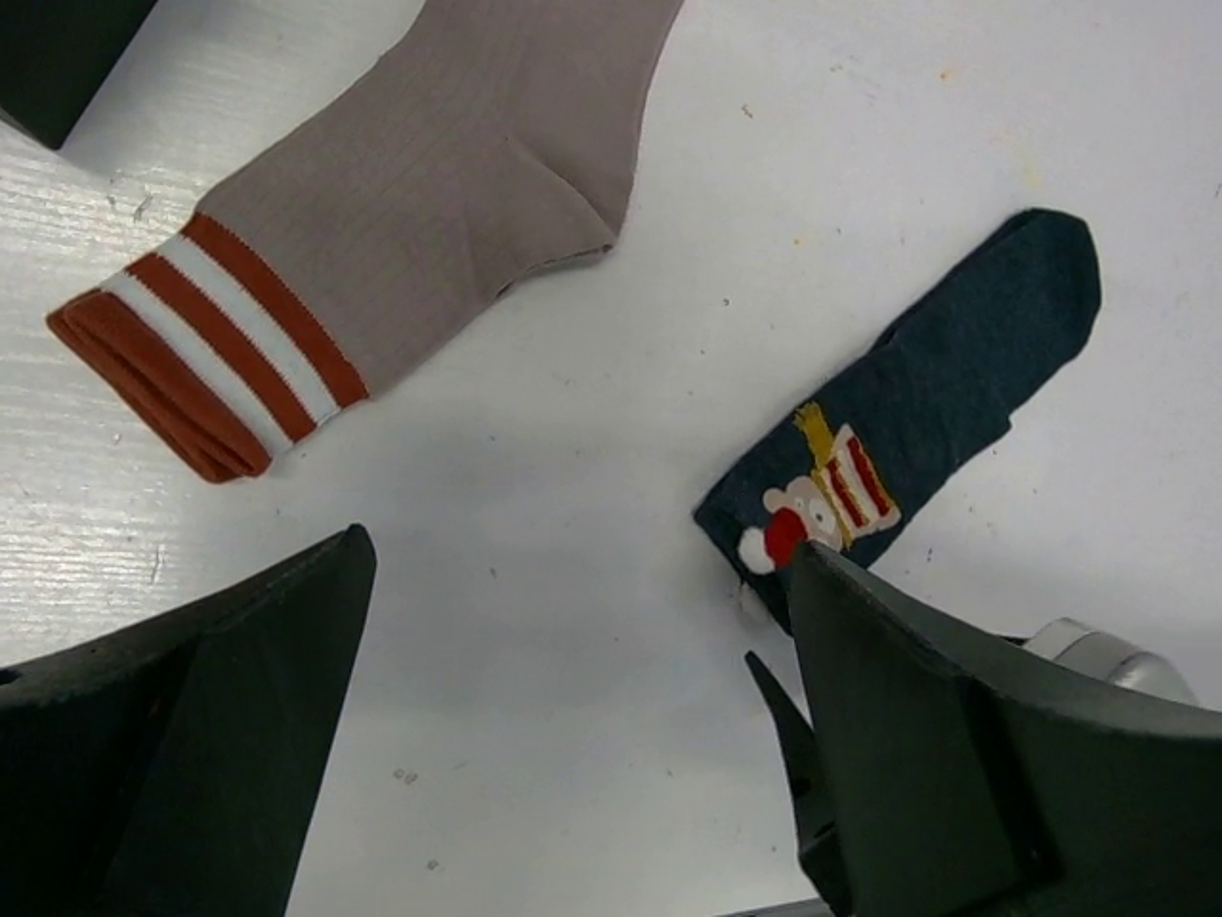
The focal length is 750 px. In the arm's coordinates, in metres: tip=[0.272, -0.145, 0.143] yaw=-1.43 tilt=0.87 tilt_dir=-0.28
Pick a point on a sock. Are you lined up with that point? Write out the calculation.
Sock: pixel (472, 167)
Spot straight below the gripper: (436, 474)
Offset right in the picture ≈ 0.011 m
Offset up in the picture ≈ 0.104 m
Picture right, in the arm's axes = (cos(yaw), sin(yaw)) = (cos(-1.43), sin(-1.43)) = (0.140, -0.990)
Picture up, in the arm's axes = (-sin(yaw), cos(yaw)) = (0.990, 0.140)
Move = offset right × picture right + offset up × picture up = 0.011 × (0.140, -0.990) + 0.104 × (0.990, 0.140) = (0.104, 0.004) m
Target = tip + move = (0.272, -0.145) + (0.104, 0.004) = (0.376, -0.141) m
Distance to move = √(0.104² + 0.004²) = 0.104 m
Lined up (within 0.02 m)? 0.104 ≥ 0.02, so no
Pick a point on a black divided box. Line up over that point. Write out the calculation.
Black divided box: pixel (62, 46)
Spot straight below the gripper: (436, 474)
Offset right in the picture ≈ -0.099 m
Offset up in the picture ≈ 0.116 m
Picture right, in the arm's axes = (cos(yaw), sin(yaw)) = (cos(-1.43), sin(-1.43)) = (0.140, -0.990)
Picture up, in the arm's axes = (-sin(yaw), cos(yaw)) = (0.990, 0.140)
Move = offset right × picture right + offset up × picture up = -0.099 × (0.140, -0.990) + 0.116 × (0.990, 0.140) = (0.101, 0.114) m
Target = tip + move = (0.272, -0.145) + (0.101, 0.114) = (0.373, -0.031) m
Distance to move = √(0.101² + 0.114²) = 0.152 m
Lined up to begin with (within 0.02 m)? 0.152 ≥ 0.02, so no
